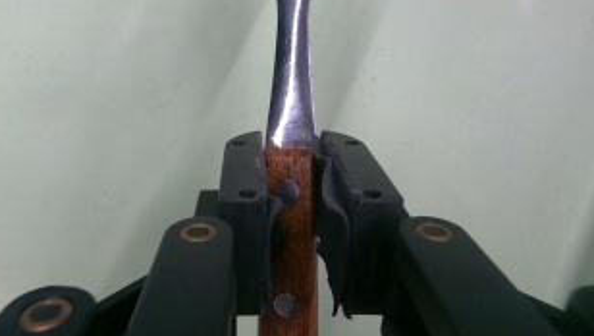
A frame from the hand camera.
From the lens, the tray at x=47, y=99 is about 13.6 cm away.
From the lens, the surface at x=496, y=111 is about 16.8 cm away.
From the lens, the surface at x=245, y=163 is about 9.1 cm away.
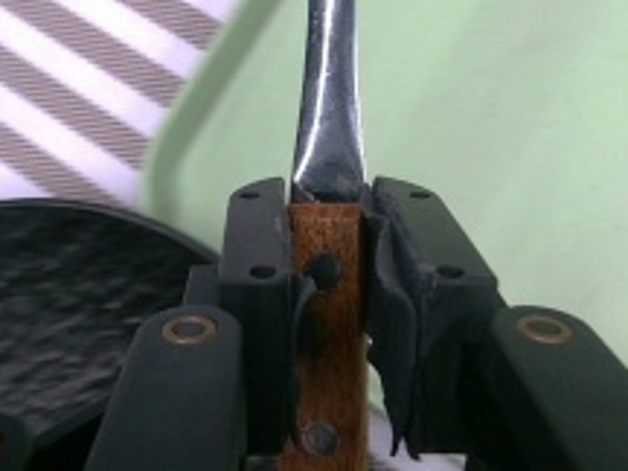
From the lens, the wooden-handled fork at x=327, y=202 is about 9.8 cm away.
From the lens, the surface at x=344, y=138 is about 9.9 cm away.
From the lens, the surface at x=388, y=460 is about 19.0 cm away.
